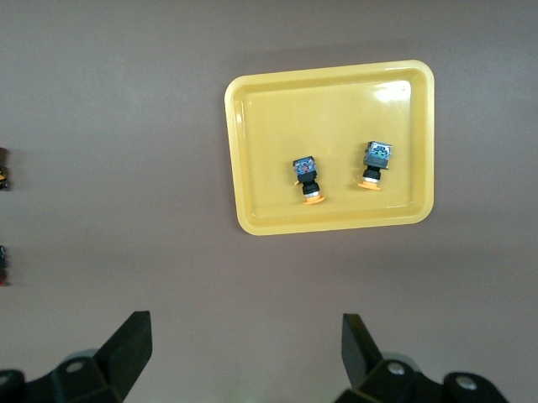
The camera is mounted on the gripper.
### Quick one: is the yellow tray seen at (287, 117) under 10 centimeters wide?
nope

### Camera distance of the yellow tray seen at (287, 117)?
Depth: 21.7 inches.

